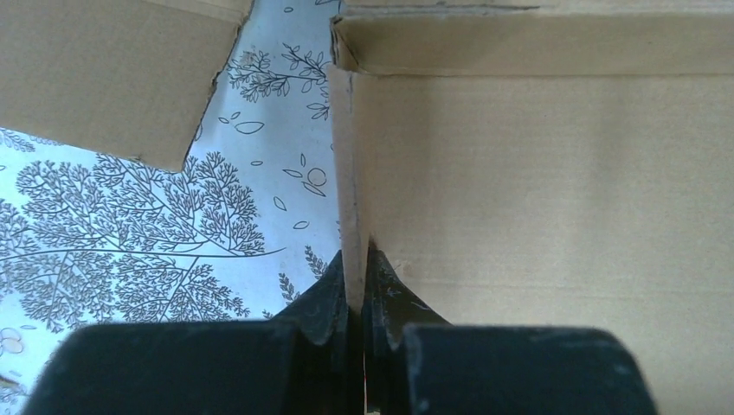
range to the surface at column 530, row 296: 15.1cm
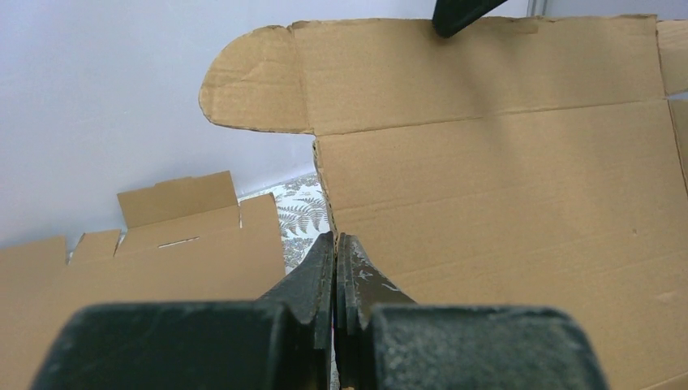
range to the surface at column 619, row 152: 22.3cm
